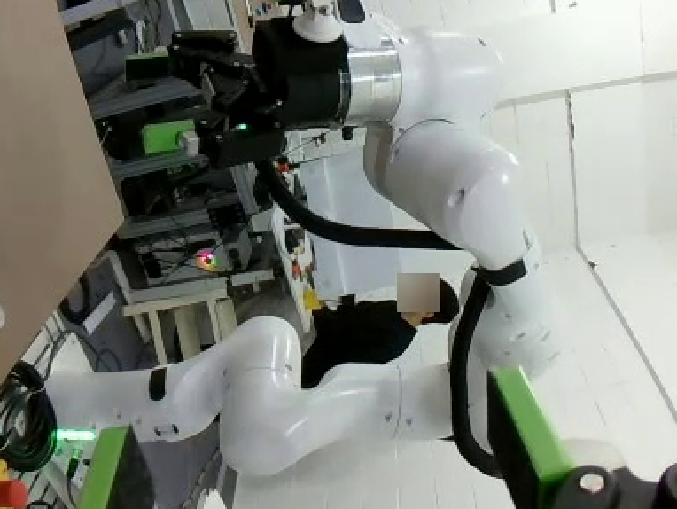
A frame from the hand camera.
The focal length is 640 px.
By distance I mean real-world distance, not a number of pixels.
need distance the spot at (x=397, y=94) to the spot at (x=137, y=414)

0.59 m.

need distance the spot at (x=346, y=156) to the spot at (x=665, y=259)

2.39 m.

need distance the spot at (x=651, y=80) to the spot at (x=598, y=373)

1.97 m.

